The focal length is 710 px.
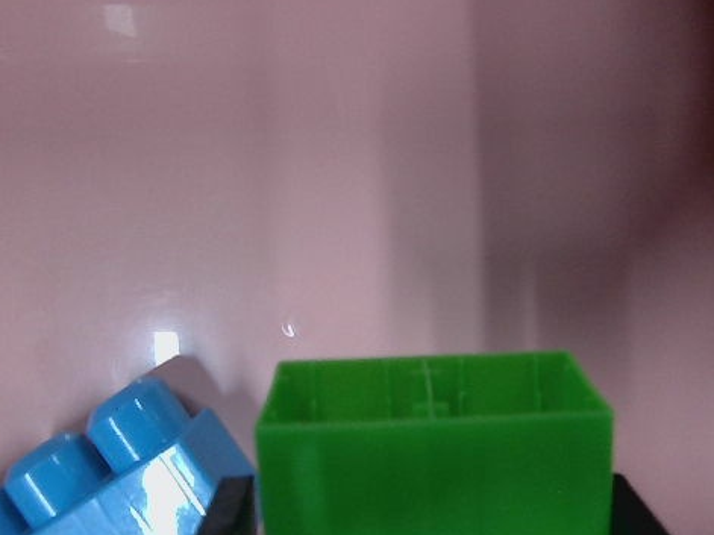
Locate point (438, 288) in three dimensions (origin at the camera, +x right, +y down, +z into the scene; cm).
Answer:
(2.7, 0.7, 23.2)

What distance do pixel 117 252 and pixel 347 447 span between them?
134 millimetres

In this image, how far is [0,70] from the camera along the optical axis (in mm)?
233

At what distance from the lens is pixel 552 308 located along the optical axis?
231 mm

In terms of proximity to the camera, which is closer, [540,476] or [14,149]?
[540,476]

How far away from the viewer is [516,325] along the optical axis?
232 mm

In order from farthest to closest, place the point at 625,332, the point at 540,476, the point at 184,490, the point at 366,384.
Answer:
the point at 625,332 > the point at 184,490 > the point at 366,384 > the point at 540,476

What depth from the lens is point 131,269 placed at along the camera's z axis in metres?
0.236

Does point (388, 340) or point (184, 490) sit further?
point (388, 340)

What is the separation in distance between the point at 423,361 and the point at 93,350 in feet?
0.427

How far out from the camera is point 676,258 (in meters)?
0.228

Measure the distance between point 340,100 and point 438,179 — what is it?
4.1 centimetres

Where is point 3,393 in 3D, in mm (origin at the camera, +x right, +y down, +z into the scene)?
(-120, 43, 242)

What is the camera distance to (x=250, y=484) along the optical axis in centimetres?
15.2

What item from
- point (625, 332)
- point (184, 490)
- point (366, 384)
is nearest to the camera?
point (366, 384)

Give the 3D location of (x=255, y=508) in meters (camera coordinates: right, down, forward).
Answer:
(-0.022, 0.052, 0.155)

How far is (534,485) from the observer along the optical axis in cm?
13.4

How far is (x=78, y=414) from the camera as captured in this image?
0.241 m

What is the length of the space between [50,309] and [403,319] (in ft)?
0.388

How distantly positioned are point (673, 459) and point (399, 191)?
127 mm

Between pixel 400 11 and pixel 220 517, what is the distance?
16.4 cm

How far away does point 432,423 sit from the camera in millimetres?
137

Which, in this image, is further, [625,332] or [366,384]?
[625,332]
